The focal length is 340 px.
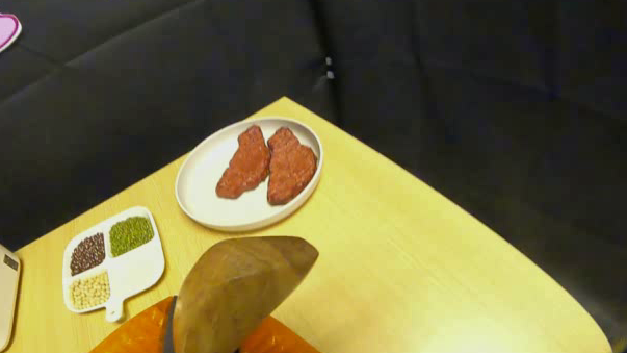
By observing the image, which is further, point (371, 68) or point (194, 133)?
point (371, 68)

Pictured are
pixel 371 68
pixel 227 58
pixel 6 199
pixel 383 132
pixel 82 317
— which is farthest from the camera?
pixel 383 132

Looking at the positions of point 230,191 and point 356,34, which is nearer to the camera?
point 230,191

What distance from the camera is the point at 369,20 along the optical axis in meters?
0.675

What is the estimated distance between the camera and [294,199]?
0.368m

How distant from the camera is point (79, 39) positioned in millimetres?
415

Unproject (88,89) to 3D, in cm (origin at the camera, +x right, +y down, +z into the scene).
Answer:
(-38.1, -17.4, 46.8)

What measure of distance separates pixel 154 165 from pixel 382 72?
574 mm

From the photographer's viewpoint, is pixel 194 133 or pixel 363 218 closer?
pixel 363 218

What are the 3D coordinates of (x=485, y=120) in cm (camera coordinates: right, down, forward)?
(40.3, -12.6, 67.9)

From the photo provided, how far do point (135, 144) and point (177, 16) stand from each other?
0.982 feet

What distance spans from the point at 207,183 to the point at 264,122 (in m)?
0.132

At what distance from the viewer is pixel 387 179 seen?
0.391 metres

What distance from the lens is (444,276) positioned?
0.291 metres

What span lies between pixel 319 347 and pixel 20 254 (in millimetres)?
518

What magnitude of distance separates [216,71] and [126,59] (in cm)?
19.4

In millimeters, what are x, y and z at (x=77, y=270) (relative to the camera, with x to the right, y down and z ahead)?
(-301, 154, 353)

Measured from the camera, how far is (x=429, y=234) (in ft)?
1.076

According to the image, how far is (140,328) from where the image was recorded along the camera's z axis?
98 millimetres

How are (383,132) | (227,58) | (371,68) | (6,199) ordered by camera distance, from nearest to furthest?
(6,199) → (227,58) → (371,68) → (383,132)

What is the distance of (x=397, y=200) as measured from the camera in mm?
368

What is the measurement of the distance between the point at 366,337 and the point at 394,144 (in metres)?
0.701

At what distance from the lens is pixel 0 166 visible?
39.9 cm
